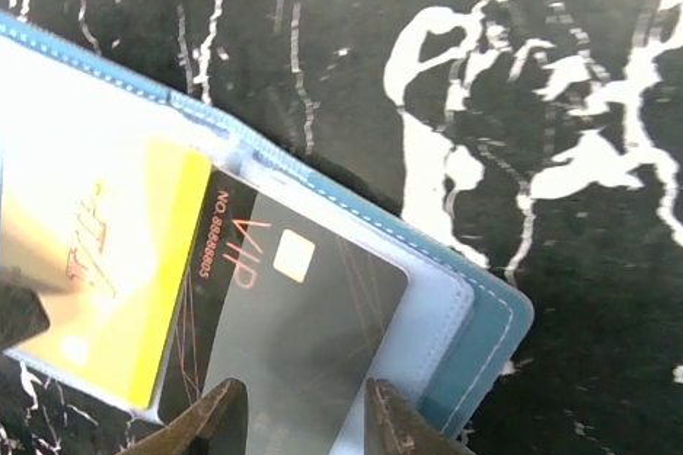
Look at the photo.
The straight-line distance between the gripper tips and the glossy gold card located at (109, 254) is 0.066 meters.
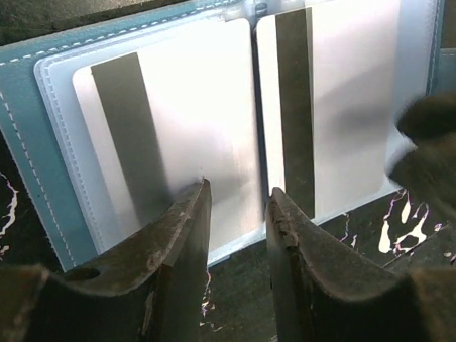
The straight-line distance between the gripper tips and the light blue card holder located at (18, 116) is 0.071 meters.
